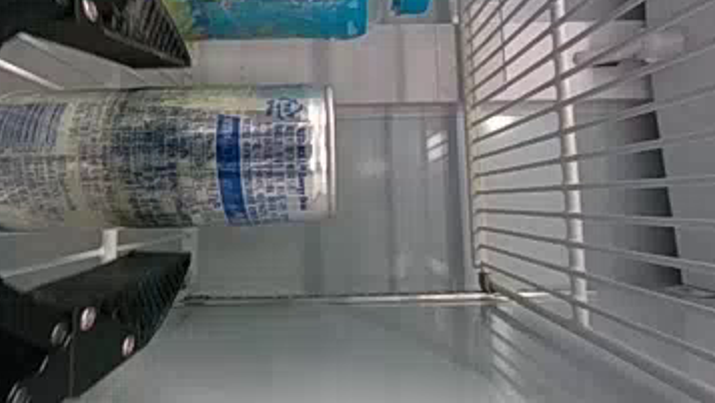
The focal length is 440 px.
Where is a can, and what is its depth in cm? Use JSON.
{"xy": [197, 157], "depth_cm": 14.3}
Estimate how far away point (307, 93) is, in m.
0.15
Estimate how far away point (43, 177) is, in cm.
14.2
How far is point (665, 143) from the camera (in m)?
0.20
